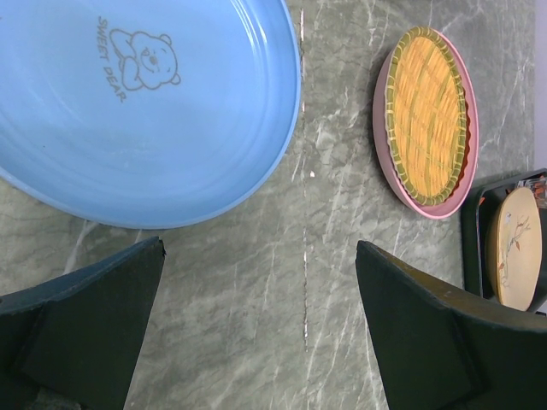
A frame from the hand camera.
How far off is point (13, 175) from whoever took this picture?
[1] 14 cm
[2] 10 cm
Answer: [1]
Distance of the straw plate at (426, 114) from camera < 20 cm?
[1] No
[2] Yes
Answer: [1]
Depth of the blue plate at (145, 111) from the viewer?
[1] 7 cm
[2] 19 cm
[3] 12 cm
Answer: [2]
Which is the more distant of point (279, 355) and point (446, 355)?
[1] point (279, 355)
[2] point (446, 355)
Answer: [1]
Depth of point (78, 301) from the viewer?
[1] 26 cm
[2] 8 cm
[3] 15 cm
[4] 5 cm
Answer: [2]
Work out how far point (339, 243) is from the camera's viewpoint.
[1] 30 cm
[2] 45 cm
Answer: [1]
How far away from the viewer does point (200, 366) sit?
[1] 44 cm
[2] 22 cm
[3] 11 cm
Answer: [2]
